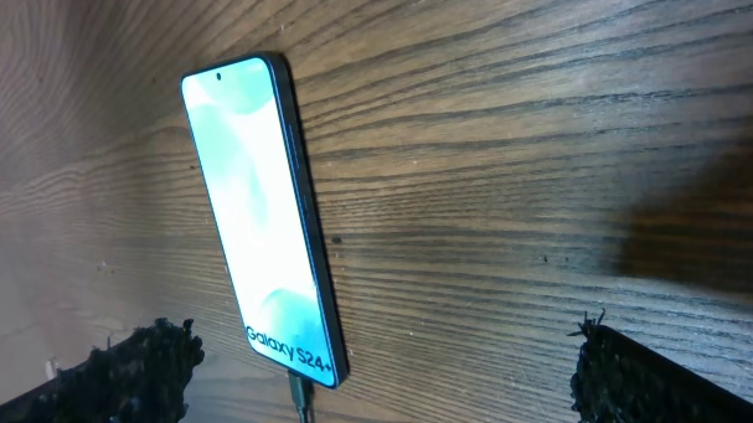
Is the phone at column 237, row 93 located on the left relative to the gripper in this image?
Options: Yes | No
Answer: Yes
In the end effector frame, what up/down move lines me up with the phone at column 237, row 93?
Options: up 4 cm | down 4 cm
Answer: up 4 cm
How far does the camera sit from the phone at column 237, row 93?
Options: 28 cm | 17 cm
Answer: 17 cm
